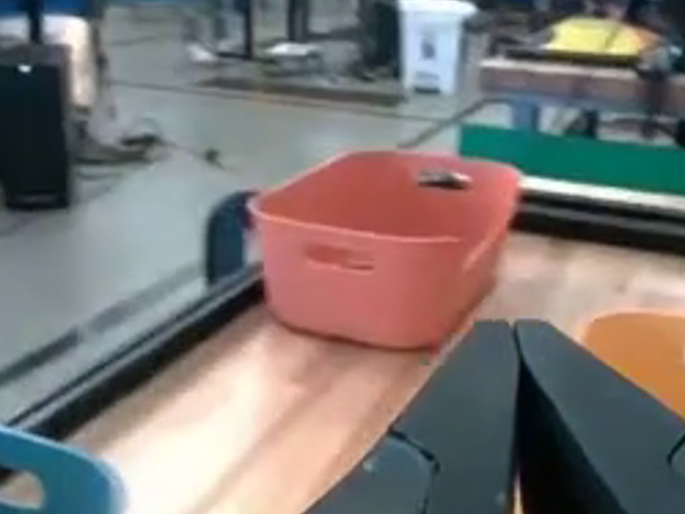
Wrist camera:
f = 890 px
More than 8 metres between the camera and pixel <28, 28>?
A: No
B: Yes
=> A
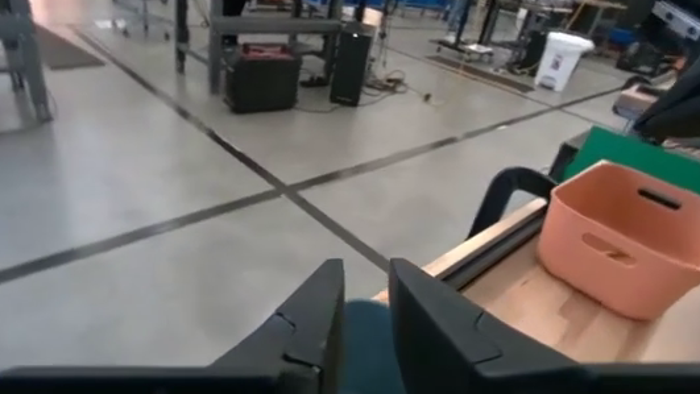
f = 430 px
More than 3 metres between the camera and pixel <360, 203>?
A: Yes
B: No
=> B
